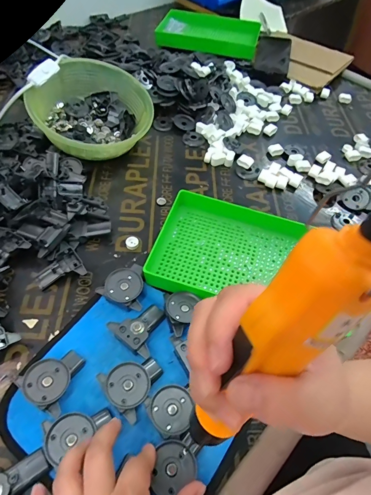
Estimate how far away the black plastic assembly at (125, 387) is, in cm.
32.6
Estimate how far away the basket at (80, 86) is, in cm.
53.9
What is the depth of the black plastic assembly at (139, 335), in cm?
35.9
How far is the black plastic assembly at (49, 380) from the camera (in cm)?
32.2
